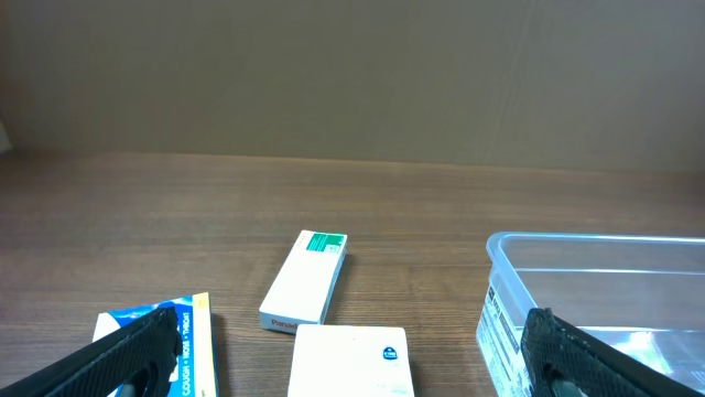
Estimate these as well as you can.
If a grasp were aimed at the exact centre of this view, on which side of the gripper would the container near (x=618, y=282) be, left or right? right
With x growing to the right, is centre_x minus the container near (x=618, y=282)'s x greater than zero? no
